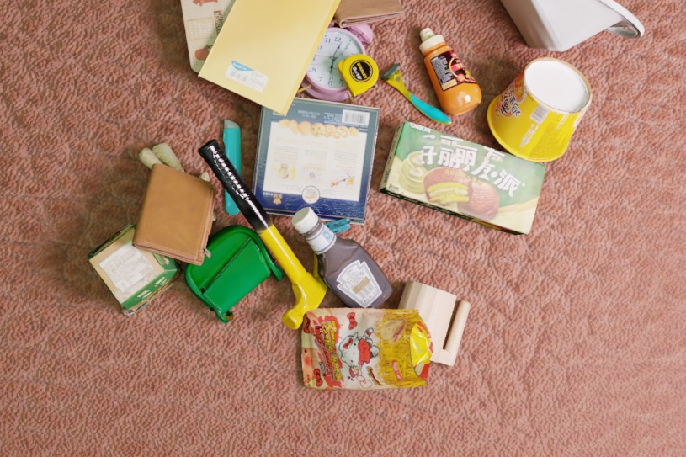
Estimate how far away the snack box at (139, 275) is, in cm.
113.8
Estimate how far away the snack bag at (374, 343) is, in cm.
113.1
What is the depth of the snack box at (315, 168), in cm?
119.0
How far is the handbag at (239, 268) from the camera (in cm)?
117.2
